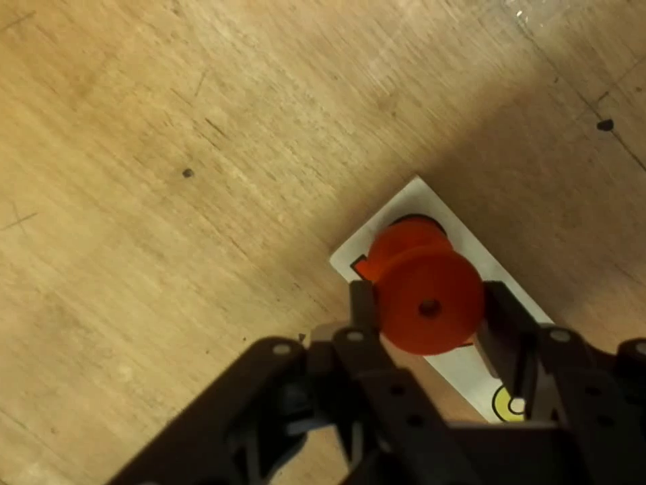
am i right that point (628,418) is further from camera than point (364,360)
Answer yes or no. no
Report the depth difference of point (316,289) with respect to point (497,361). ~8.4 centimeters
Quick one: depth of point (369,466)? ~8.6 centimeters
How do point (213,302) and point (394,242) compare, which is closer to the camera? point (394,242)
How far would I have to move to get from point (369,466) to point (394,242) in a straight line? ~12.5 centimeters
